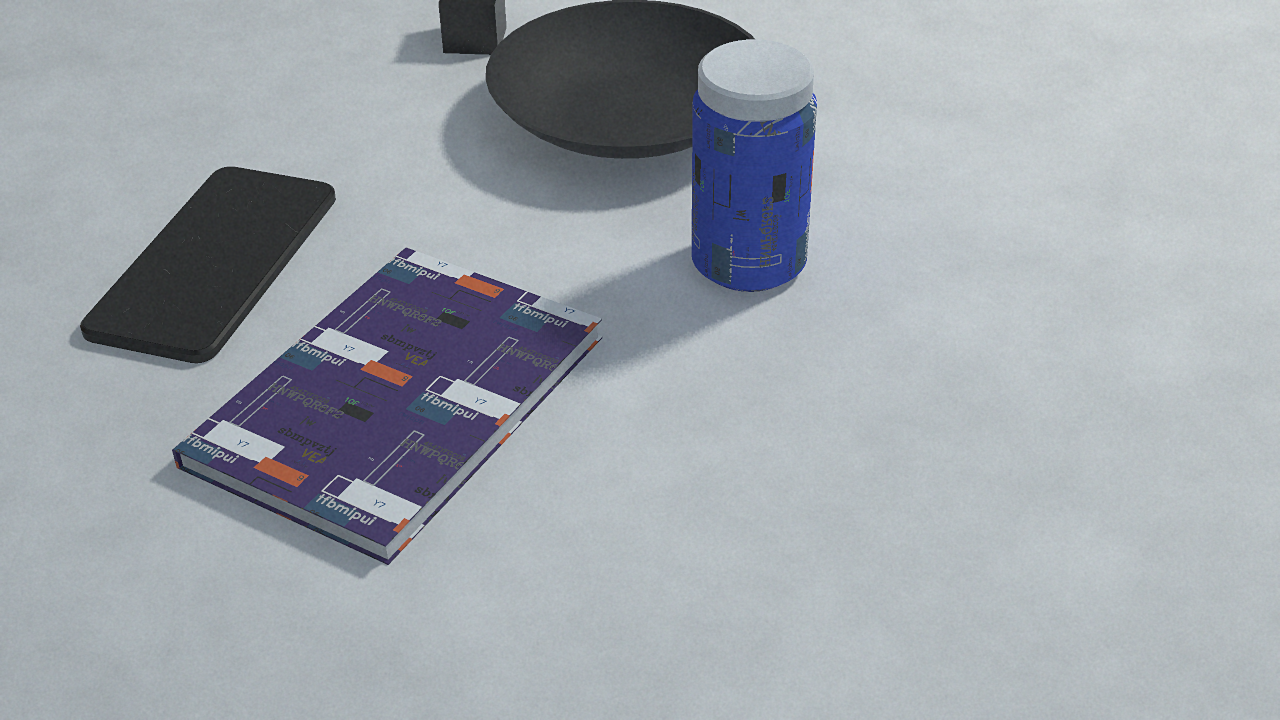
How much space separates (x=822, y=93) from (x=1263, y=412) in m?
0.35

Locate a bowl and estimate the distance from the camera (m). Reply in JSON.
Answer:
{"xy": [608, 75], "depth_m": 1.043}

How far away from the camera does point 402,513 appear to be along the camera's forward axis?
743 millimetres

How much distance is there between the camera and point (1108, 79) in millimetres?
1040

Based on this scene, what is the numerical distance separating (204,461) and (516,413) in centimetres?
14.6

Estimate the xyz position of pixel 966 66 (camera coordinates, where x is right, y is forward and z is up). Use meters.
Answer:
(0.205, 1.054, 0.184)

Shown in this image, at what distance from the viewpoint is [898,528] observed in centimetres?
75.0

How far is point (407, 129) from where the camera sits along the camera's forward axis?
1.01 meters

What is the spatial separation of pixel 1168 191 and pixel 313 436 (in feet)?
1.63

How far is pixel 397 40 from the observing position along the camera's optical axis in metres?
1.09

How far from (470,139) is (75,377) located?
27.9cm

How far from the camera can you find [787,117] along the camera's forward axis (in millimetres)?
816

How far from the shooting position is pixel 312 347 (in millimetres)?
832

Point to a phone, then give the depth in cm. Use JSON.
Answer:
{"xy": [209, 265], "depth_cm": 89.2}

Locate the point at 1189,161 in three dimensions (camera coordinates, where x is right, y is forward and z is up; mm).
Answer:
(318, 970, 115)

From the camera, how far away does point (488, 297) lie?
860 mm

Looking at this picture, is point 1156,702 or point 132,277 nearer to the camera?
point 1156,702
